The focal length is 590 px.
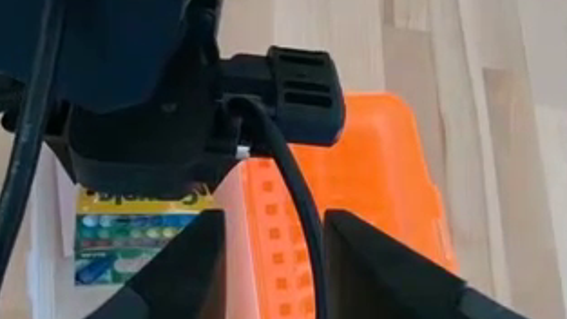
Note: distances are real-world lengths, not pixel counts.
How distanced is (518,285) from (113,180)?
375 mm

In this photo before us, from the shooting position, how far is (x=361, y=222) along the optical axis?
0.341ft

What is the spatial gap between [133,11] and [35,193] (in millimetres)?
264

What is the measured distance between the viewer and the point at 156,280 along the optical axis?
7.6cm

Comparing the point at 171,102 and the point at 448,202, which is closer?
the point at 171,102

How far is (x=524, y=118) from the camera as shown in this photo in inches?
20.95

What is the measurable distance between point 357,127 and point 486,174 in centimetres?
12.1

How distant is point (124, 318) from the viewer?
0.213 feet

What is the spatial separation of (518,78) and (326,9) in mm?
185

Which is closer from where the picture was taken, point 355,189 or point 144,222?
point 144,222

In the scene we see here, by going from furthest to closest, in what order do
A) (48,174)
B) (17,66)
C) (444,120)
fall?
1. (444,120)
2. (48,174)
3. (17,66)

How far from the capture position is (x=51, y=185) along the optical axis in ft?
1.228

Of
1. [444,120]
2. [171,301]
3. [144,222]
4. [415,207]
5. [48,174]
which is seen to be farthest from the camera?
[444,120]

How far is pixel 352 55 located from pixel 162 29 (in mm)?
357

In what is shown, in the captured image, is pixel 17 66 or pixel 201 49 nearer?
pixel 17 66

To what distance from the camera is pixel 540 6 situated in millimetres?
579

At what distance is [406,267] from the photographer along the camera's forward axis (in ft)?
0.279

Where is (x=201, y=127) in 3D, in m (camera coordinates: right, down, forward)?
(-0.029, -0.011, 0.206)

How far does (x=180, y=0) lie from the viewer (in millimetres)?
142

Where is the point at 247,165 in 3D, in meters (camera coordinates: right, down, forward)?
(-0.027, 0.004, 0.416)

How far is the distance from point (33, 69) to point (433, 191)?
1.142ft

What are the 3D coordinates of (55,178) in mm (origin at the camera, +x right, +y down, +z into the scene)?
(-152, 13, 376)

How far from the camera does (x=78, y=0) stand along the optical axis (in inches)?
5.62
